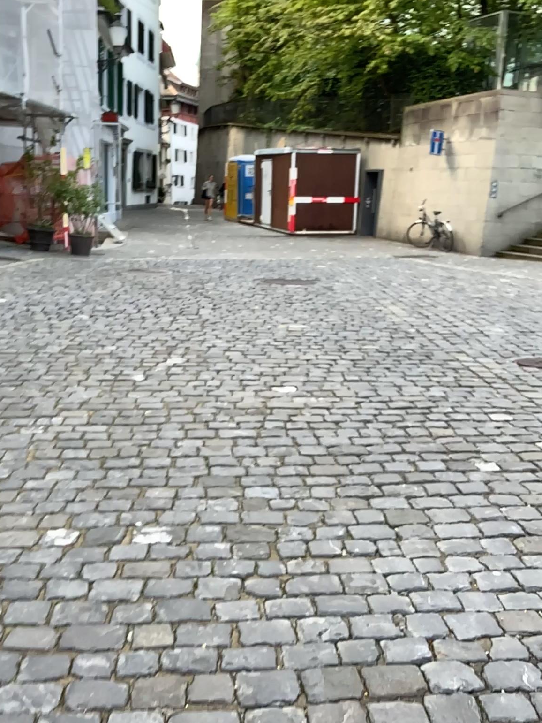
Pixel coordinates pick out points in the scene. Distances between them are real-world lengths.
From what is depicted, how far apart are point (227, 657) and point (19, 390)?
304 cm

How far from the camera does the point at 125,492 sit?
10.6 ft

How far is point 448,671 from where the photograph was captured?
2085mm

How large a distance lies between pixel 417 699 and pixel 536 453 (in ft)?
6.54

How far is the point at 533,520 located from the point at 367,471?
0.77 meters

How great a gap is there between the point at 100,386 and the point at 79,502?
5.67 feet

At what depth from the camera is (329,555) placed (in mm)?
2693

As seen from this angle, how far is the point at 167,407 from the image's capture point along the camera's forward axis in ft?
14.4

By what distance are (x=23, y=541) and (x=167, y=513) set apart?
1.86 feet

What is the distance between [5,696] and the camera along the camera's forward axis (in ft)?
6.47

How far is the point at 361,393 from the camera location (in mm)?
4641

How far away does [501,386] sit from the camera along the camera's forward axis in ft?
15.8

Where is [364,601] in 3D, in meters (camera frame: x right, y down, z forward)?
(0.30, 0.77, 2.41)

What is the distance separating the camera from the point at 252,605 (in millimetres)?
2391

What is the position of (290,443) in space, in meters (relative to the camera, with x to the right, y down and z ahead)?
(0.10, 0.41, 3.82)

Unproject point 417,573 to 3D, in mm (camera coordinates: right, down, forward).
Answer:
(497, 721, 2580)

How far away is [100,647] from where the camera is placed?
7.14 ft
